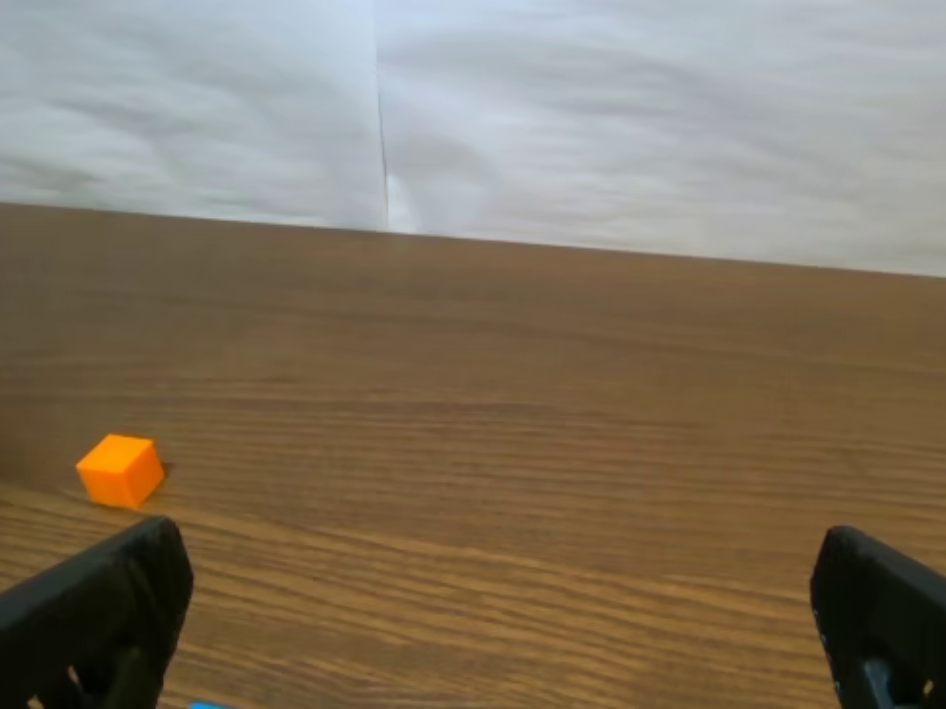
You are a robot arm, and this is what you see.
(1) lateral offset of the orange cube from the gripper fingers?
Solution: 19.8 centimeters to the left or so.
(2) How far does the hand need to go straight ahead to be even with the orange cube?
Solution: The orange cube: 18.7 centimeters.
